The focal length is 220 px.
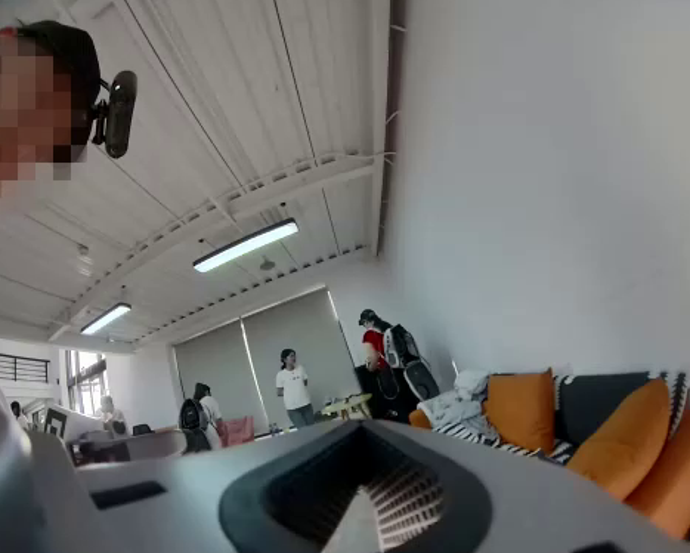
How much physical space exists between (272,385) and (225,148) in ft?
10.332

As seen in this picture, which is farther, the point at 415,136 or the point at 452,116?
the point at 415,136

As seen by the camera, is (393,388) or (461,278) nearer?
(461,278)

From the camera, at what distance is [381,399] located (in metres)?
2.319

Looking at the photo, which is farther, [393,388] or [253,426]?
[253,426]

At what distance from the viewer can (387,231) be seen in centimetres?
295.9

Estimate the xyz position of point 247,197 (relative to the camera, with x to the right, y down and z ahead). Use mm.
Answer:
(-920, -761, 2033)

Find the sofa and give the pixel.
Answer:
(597, 432)

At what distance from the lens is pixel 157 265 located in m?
2.327

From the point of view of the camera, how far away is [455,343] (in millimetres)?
1813

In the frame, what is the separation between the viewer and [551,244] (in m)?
0.688

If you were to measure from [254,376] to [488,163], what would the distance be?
3.838m

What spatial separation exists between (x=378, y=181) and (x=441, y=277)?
1.141 metres

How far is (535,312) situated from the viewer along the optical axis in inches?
33.10

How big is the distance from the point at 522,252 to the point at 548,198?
29.3 cm

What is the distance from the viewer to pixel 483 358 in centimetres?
138.8

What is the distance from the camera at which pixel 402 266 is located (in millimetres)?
2779

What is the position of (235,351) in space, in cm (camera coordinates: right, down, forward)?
(-187.7, 121.6, 346.8)
